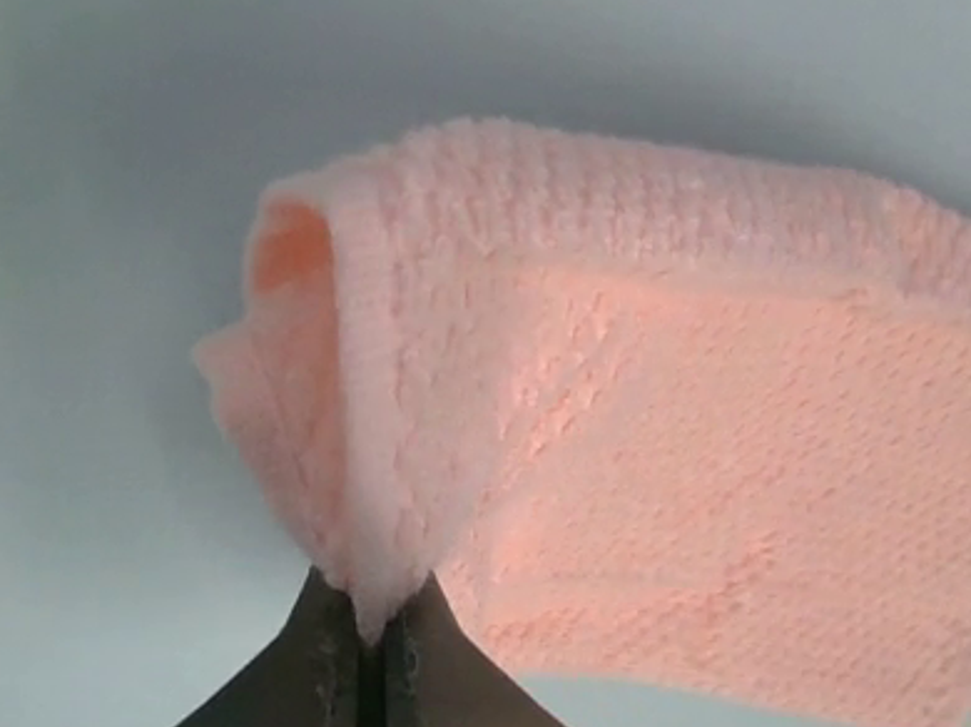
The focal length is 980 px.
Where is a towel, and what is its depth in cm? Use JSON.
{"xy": [758, 434], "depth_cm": 22.0}
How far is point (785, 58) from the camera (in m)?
0.21
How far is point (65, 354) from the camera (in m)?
0.21
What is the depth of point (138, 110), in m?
0.19
